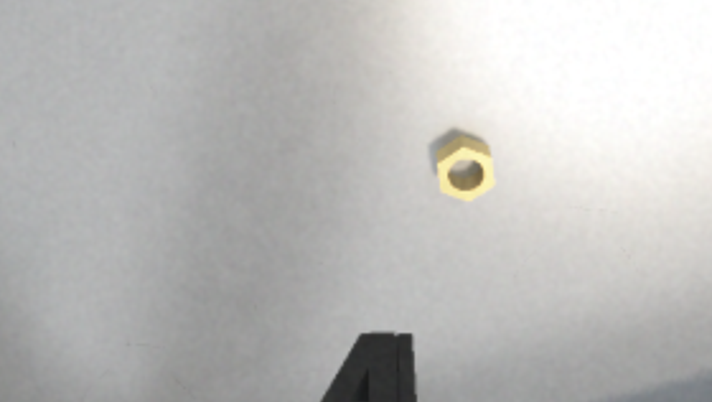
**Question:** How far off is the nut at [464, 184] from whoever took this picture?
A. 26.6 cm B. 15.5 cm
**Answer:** A.

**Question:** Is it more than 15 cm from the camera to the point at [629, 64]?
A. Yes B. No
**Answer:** A.

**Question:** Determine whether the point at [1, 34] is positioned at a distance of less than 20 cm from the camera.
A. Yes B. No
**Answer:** B.

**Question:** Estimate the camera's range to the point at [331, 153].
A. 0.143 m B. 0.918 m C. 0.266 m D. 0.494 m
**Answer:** C.

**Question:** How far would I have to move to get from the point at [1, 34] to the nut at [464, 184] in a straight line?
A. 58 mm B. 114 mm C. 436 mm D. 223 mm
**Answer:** B.

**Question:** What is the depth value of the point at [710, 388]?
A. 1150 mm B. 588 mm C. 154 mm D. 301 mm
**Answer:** D.

